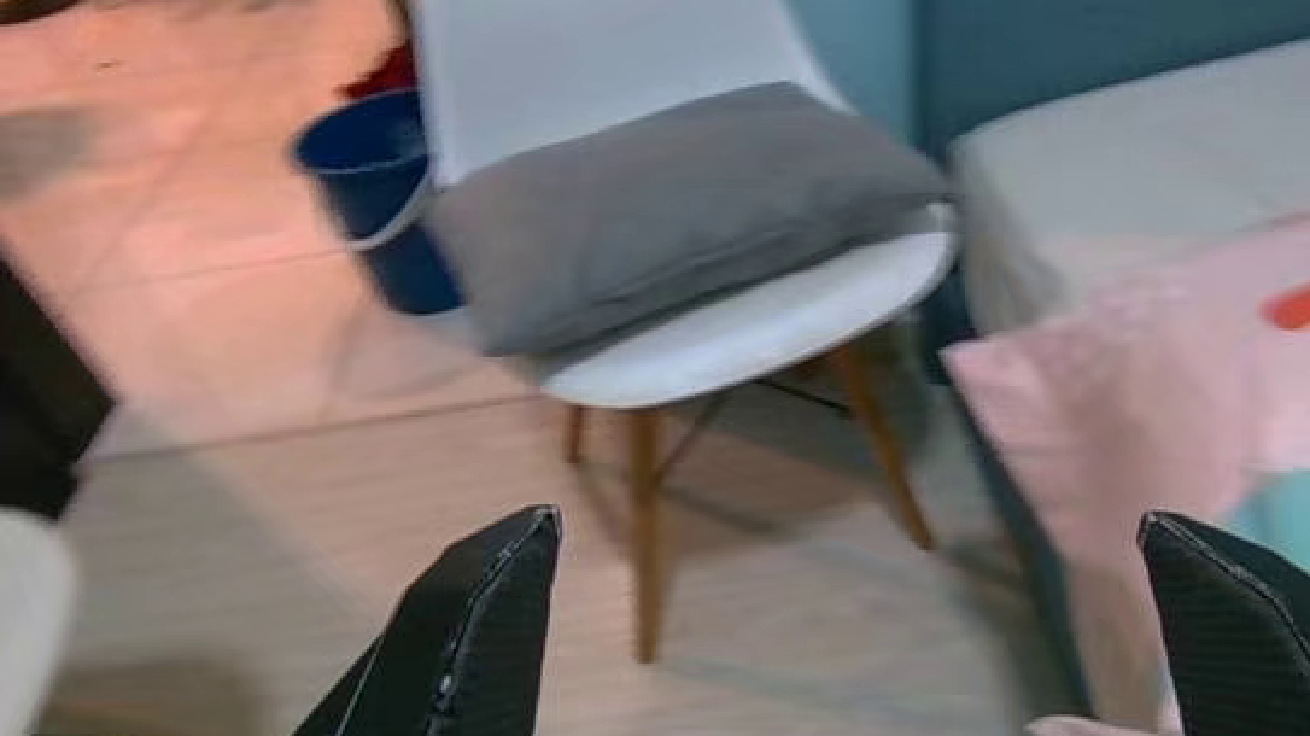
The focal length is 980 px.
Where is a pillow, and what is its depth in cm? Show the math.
Pixel: (582, 237)
Edges: (460, 278), (885, 136)
Span in the image = sqrt((885 - 460)^2 + (278 - 136)^2) = 448 px
Real span ≈ 38.5 cm
Depth = focal length * real span / span in the image = 980 * 38.5 / 448 = 84.2 cm
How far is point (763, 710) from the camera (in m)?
1.022
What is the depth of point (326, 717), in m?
0.080
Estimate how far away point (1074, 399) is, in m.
0.588
